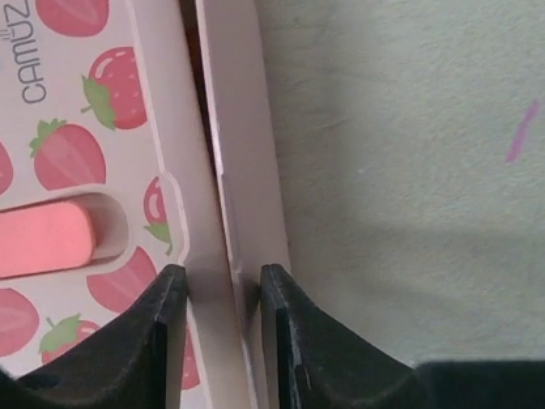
Q: Is the distance from the camera to point <311, 260> smaller than the distance from the camera to point <230, 326>?
A: nope
Q: How far does point <311, 260> sit from point <214, 363>? Roughly is fine. Tell me briefly.
A: Straight line: 5 cm.
Q: Looking at this photo, what's the depth of point <455, 99>? Roughly is fine. Tell me briefly.
A: Estimated at 16 cm.
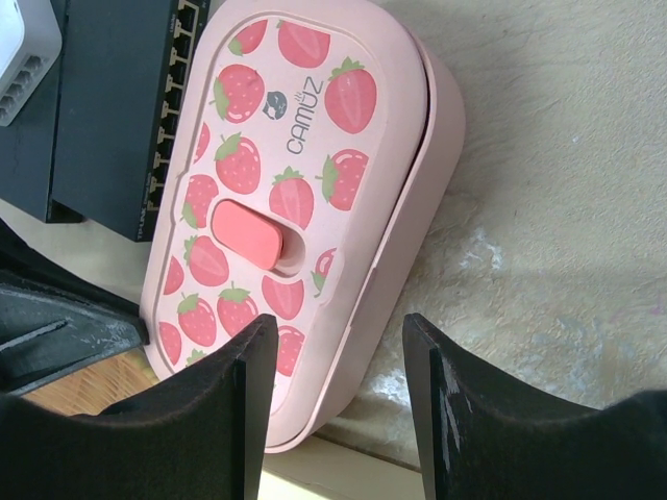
Q: Is the distance from the camera to point <163, 415> smaller than the distance from the camera to point <153, 163>?
A: yep
Q: How far does point <243, 214> sit from point <153, 163>? Roughly is fine. Tell me briefly.
A: Straight line: 11 cm.
Q: Looking at this photo, what's the depth of point <219, 68>? Roughly is fine. Tell me briefly.
A: Estimated at 18 cm.
